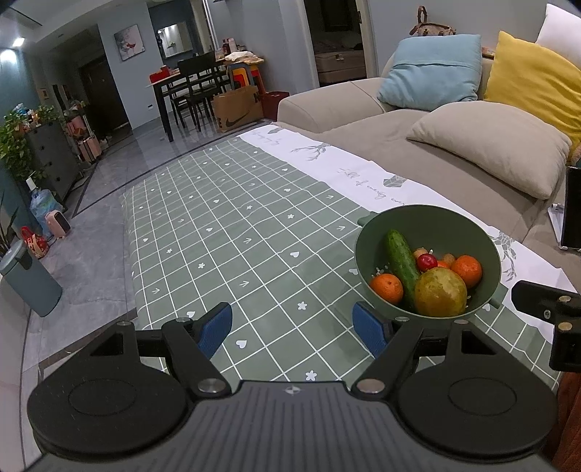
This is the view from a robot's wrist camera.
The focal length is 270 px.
(1) quick q: the bowl seen at 429,221 farther from cam than the surface at 158,253?
Solution: No.
(2) Please report the distance between the lens and the tablecloth seen at 217,232.
Solution: 0.54 m.
(3) Please report the distance between the lens and the surface at 177,102.
Solution: 2.84 m.
(4) Estimate how far from the lens the surface at 242,107 is.
Solution: 2.35 m.
(5) distance camera the surface at 121,50
Solution: 2.95 m.
